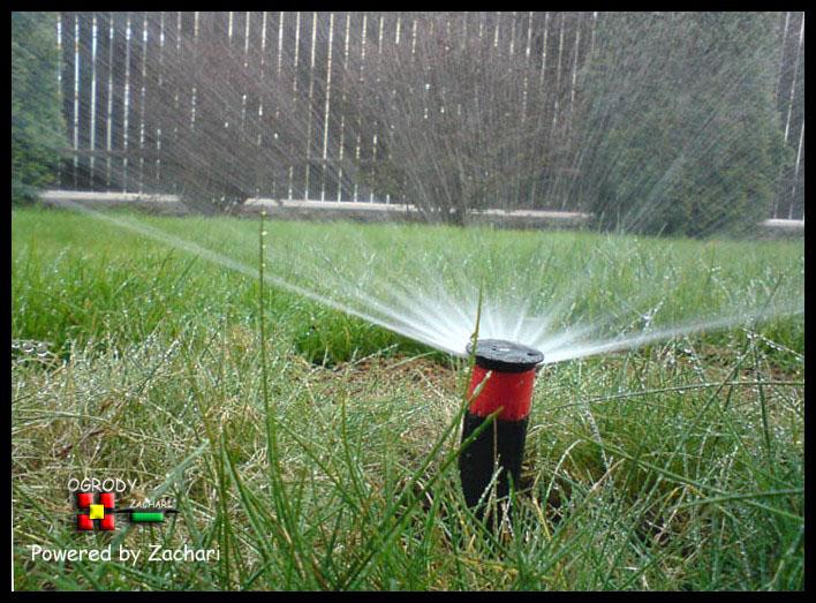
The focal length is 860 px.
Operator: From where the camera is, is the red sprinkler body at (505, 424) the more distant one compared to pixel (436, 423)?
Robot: No.
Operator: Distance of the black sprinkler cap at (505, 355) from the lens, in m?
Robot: Roughly 0.539 m.
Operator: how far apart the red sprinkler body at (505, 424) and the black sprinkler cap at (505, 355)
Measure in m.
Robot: Roughly 0.049 m.
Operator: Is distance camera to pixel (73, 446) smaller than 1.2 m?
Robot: Yes.
